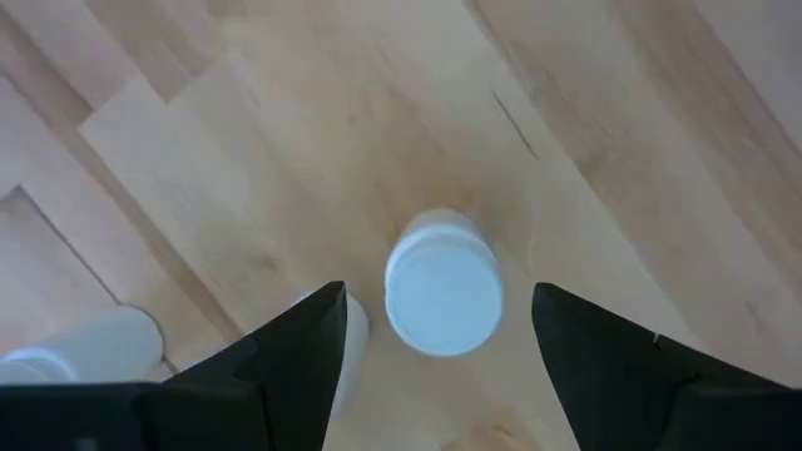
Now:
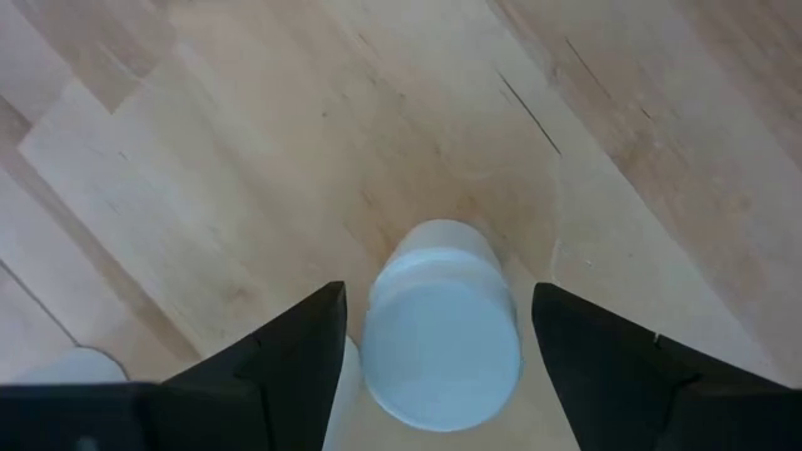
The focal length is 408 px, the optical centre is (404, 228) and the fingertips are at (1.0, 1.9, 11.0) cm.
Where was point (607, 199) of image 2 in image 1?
[572, 198]
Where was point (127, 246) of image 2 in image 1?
[170, 219]
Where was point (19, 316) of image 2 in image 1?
[67, 276]
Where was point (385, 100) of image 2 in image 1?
[400, 109]
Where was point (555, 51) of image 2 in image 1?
[537, 79]
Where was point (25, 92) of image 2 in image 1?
[91, 82]
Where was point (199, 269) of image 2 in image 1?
[231, 242]
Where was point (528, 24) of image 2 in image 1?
[517, 55]
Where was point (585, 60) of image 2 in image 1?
[561, 87]
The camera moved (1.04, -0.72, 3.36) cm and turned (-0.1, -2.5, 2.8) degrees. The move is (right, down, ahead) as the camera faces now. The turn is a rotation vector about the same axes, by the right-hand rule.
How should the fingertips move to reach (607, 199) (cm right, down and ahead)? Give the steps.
Same point in image 1: (572, 198)
Lens distortion: small
With the camera's turn undone = (572, 198) rotated by (0.1, 2.5, -2.8) degrees = (592, 188)
Parallax in x = 592 − 607 = -15 px
Pixels from centre = 592 − 404 = 188 px
Depth = (focal length × move right − pixels from centre × move ahead) / parallax = (408 × 1.04 − 188 × 3.36) / (-15) = (424.32 − 631.68) / (-15) = -207.36 / (-15) = 13.8 cm
Right of the camera = (x − centre x) × depth / focal length = (607 − 404) × 13.8 / 408 = 6.9 cm
Down from the camera = (y − centre y) × depth / focal length = (199 − 228) × 13.8 / 408 = -1.0 cm
Offset = (right, down, depth) − fingertips = (6.9, -1.0, 13.8) − (1.0, 1.9, 11.0) = (5.9, -2.9, 2.8) cm
If I closed now, would that point be between the fingertips? no
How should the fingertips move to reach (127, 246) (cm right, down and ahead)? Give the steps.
Same point in image 1: (170, 219)
Lens distortion: small
With the camera's turn undone = (170, 219) rotated by (0.1, 2.5, -2.8) degrees = (193, 229)
Parallax in x = 193 − 127 = 66 px
Pixels from centre = 193 − 404 = -211 px
Depth = (focal length × move right − pixels from centre × move ahead) / parallax = (408 × 1.04 − (-211) × 3.36) / 66 = (424.32 − (-708.96)) / 66 = 1133.28 / 66 = 17.2 cm
Right of the camera ≈ -11.9 cm
Down from the camera ≈ 0.8 cm
Offset = (right, down, depth) − fingertips = (-11.9, 0.8, 17.2) − (1.0, 1.9, 11.0) = (-12.9, -1.1, 6.2) cm
If I closed now, would that point be between the fingertips? no
